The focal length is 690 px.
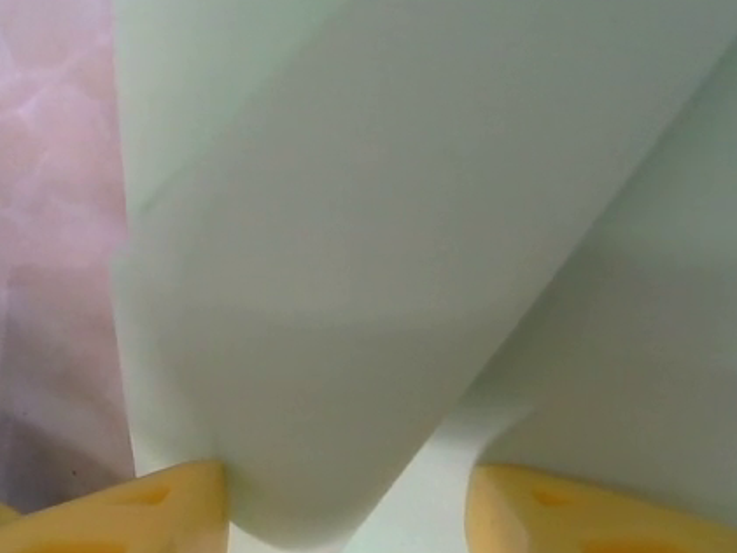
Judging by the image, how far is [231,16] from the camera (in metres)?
0.076

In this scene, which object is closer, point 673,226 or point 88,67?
point 673,226

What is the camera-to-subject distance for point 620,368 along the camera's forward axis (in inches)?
3.02

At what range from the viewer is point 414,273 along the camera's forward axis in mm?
80

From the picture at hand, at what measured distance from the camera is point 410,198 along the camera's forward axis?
0.076m

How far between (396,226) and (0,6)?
0.062 metres

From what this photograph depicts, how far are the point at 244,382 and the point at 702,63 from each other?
0.069m

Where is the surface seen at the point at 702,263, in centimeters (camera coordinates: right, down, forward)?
(3.3, -0.1, 6.8)

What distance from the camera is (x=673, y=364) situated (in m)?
0.074

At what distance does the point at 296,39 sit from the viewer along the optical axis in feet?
0.244

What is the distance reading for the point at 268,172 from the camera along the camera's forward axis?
0.082 m

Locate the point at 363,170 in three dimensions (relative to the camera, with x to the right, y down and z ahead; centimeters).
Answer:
(-0.1, -1.2, 7.7)

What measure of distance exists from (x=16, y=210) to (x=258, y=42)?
0.055 meters

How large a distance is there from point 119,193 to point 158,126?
14 mm

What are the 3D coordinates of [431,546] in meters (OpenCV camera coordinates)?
(0.009, 0.038, 0.099)

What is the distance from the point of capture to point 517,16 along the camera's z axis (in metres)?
0.065

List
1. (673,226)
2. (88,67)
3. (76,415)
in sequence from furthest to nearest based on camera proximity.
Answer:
1. (76,415)
2. (88,67)
3. (673,226)

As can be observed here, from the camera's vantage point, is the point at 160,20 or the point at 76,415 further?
the point at 76,415

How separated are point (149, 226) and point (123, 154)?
10 mm

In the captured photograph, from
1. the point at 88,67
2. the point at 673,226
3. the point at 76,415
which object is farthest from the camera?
the point at 76,415

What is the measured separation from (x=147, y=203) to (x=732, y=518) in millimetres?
82

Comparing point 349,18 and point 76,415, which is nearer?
point 349,18

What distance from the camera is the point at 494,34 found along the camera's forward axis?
0.066m
